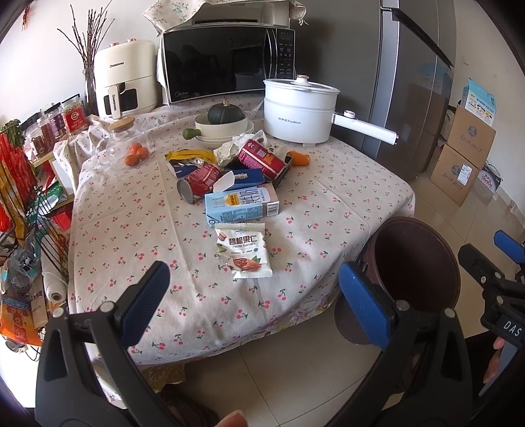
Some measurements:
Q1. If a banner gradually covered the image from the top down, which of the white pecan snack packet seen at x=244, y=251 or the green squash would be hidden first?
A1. the green squash

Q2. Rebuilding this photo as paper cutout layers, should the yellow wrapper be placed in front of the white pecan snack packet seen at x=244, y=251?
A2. no

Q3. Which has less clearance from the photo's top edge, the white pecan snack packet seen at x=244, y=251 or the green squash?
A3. the green squash

